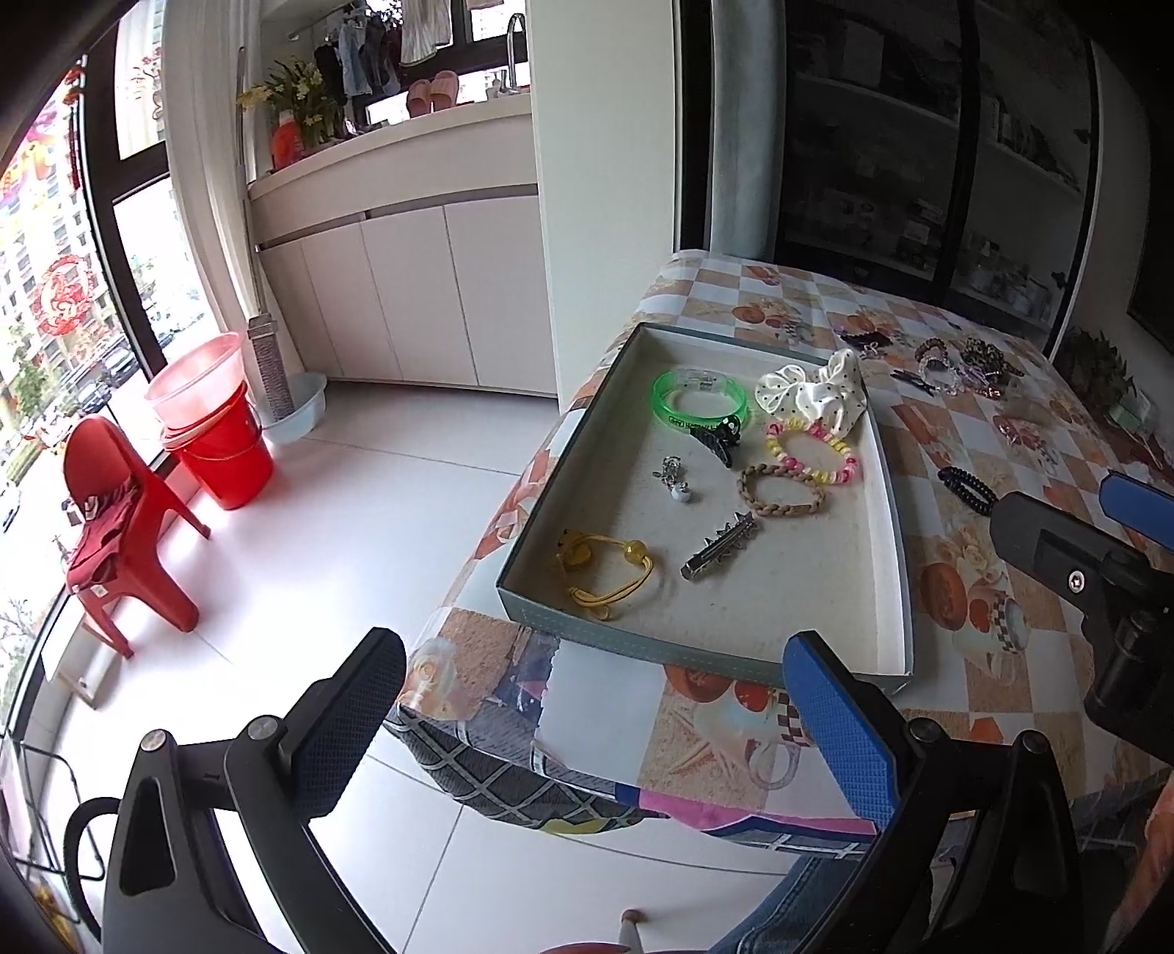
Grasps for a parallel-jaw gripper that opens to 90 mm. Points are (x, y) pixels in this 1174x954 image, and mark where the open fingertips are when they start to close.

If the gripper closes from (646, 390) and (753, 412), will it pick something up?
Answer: Yes

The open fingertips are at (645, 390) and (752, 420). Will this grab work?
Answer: Yes

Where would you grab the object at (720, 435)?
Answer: [[644, 410], [751, 403]]

